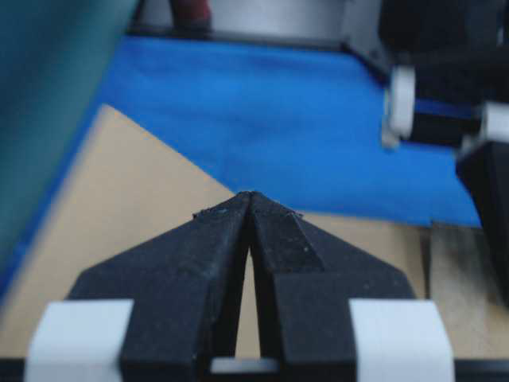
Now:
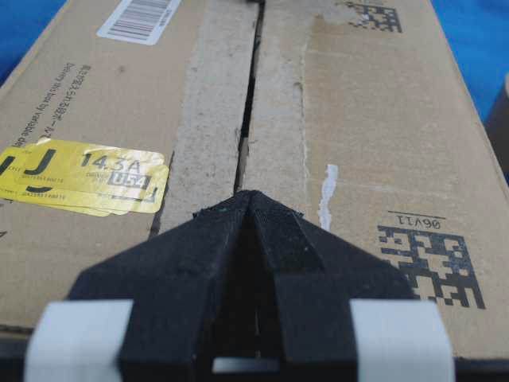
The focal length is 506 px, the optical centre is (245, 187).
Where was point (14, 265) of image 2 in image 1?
out of view
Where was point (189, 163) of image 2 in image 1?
out of view
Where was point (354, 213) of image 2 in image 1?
out of view
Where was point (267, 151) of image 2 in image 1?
out of view
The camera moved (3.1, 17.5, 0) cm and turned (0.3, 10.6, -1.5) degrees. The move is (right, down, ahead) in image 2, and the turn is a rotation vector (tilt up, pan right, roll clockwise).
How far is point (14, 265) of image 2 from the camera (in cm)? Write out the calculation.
In image 1: out of view, so can't triangulate
Depth by eye: about 16.6 cm
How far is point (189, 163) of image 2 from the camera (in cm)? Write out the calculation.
In image 1: out of view, so can't triangulate
Depth by eye: about 19.0 cm
